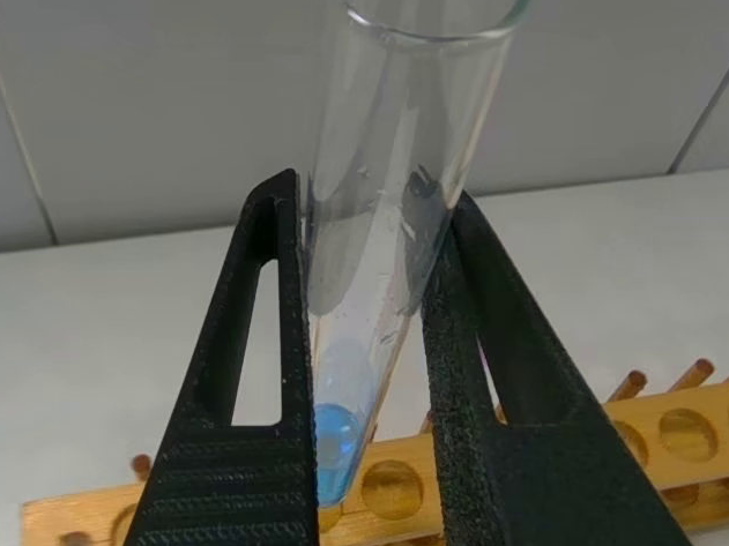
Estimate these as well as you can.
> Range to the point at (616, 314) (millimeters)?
I'd estimate 442 millimeters.
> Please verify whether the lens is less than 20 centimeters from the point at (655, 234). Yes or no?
no
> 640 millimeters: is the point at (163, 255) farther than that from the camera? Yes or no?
no
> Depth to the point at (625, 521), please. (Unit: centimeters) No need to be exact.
Roughly 7 centimeters from the viewpoint.
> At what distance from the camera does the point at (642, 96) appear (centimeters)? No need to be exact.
Estimated at 44 centimeters.
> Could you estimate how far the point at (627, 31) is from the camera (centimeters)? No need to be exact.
40 centimeters from the camera.
